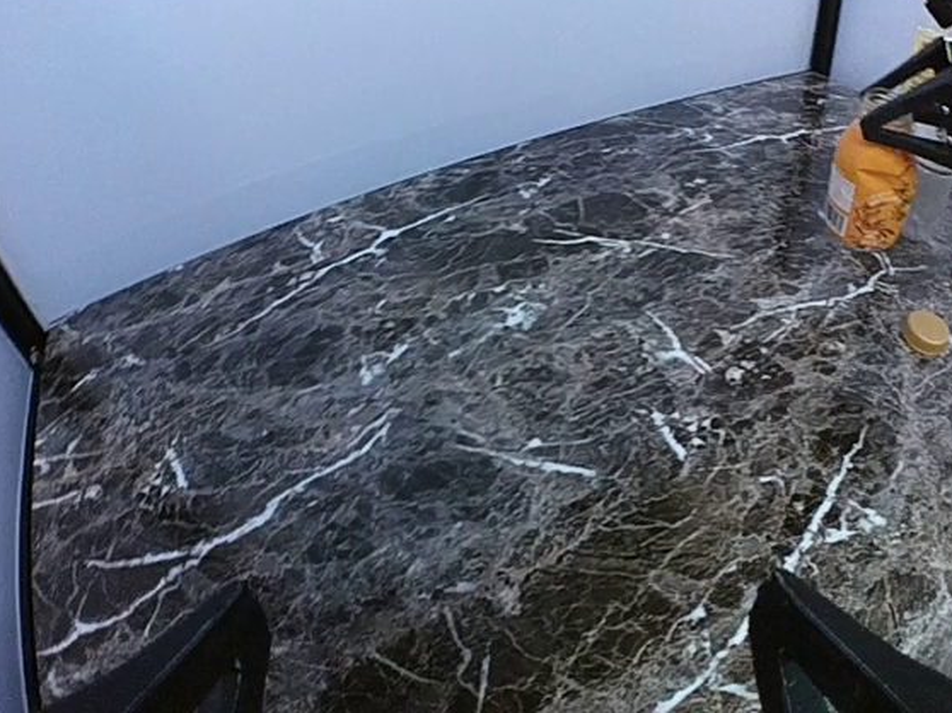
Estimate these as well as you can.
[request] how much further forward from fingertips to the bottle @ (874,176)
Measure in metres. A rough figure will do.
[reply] 0.28 metres
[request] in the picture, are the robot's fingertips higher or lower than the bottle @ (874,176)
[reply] lower
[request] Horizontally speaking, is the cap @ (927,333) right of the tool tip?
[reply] yes
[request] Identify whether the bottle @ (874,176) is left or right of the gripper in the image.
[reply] right
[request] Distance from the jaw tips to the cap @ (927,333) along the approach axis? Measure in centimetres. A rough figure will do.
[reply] 26 centimetres
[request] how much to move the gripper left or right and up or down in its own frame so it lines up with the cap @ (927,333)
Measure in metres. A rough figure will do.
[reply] right: 0.32 metres, then down: 0.08 metres
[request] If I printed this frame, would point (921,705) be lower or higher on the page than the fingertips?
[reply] lower
